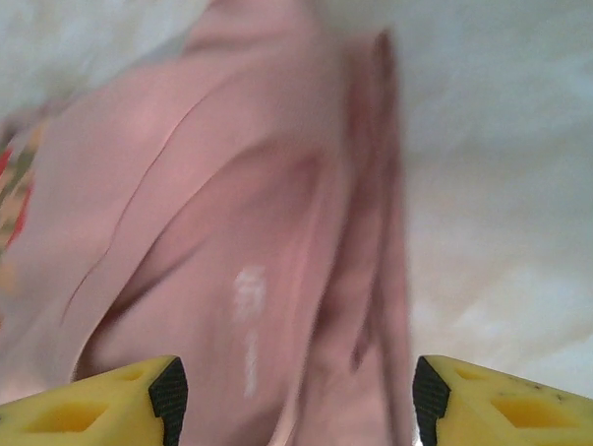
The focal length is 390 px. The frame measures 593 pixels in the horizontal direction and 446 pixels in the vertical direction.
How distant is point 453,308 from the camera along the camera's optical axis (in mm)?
141

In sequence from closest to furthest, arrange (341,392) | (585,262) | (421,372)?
(421,372) → (585,262) → (341,392)

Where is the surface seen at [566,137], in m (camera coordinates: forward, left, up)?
(0.123, -0.087, 0.028)

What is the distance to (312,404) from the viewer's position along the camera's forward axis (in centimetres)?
16.0

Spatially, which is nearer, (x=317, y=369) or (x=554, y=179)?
(x=554, y=179)

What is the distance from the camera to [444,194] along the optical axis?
14.1 centimetres

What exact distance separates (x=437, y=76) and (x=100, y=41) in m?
0.19

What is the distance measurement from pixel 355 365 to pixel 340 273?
0.04 metres

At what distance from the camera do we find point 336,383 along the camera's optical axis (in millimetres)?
157

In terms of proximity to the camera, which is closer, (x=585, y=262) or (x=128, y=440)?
(x=128, y=440)

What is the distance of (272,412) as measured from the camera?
0.16 m

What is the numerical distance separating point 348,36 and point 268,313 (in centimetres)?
11.6

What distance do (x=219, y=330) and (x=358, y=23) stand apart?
0.14 m

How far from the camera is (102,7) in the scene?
0.721 feet

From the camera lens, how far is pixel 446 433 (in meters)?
0.07

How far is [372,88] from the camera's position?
151 mm

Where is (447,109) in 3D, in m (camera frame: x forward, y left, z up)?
(0.139, -0.055, 0.041)

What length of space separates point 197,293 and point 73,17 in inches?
7.51

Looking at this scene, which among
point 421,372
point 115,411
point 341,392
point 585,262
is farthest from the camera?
point 341,392

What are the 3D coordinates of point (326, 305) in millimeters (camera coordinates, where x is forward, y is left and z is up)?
(157, -12, -34)

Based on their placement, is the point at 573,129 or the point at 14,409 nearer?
the point at 14,409

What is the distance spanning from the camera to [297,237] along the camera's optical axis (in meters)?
0.16

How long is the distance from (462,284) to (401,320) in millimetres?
27
